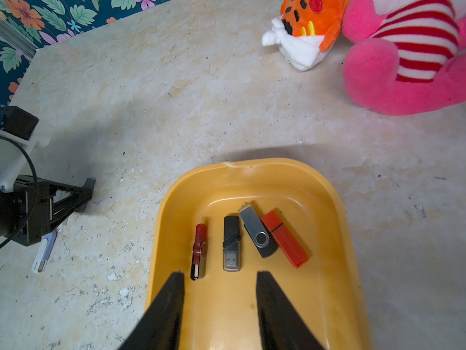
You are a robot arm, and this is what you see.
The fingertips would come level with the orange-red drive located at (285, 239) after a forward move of 9 cm.
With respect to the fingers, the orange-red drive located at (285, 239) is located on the right.
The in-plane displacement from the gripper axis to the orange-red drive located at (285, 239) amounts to 7 cm right and 6 cm down.
